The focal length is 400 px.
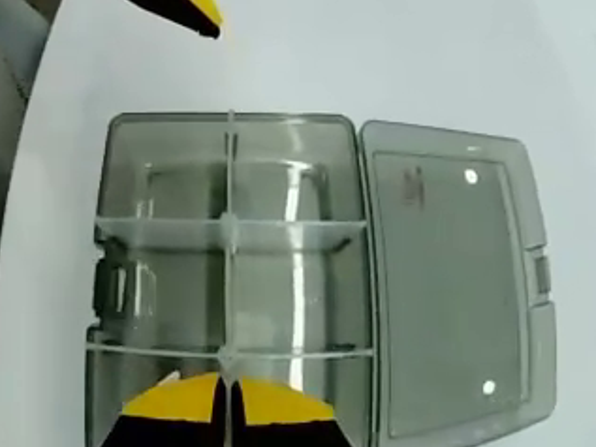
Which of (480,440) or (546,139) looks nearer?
(480,440)

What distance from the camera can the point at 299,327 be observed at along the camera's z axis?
196 mm

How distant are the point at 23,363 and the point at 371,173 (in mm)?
209

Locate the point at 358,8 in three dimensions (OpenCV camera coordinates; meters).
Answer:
(0.051, -0.160, 0.268)

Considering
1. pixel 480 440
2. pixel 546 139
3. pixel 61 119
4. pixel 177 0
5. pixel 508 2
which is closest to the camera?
pixel 177 0

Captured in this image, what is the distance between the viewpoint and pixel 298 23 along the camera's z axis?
25.5cm

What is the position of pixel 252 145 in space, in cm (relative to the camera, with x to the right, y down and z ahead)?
(-2.3, -4.0, 20.0)

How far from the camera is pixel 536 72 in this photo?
11.08 inches

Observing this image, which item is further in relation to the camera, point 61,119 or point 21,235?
point 61,119

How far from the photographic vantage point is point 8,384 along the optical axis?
0.533 ft

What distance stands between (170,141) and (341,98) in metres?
0.112

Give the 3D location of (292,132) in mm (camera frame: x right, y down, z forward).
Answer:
(-2, -44, 188)

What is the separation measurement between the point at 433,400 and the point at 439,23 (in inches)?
10.53

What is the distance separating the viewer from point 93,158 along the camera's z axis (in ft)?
0.676

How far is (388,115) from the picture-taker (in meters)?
0.242

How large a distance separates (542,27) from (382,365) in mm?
357

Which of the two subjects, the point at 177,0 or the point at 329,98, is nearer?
the point at 177,0

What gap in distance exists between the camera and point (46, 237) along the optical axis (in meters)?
0.189

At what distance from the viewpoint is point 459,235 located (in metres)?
0.197

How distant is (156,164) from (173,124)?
41mm

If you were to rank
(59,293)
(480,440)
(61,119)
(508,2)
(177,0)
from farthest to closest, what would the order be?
(508,2)
(61,119)
(59,293)
(480,440)
(177,0)

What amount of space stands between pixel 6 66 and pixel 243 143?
0.187m

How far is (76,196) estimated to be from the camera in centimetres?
19.9
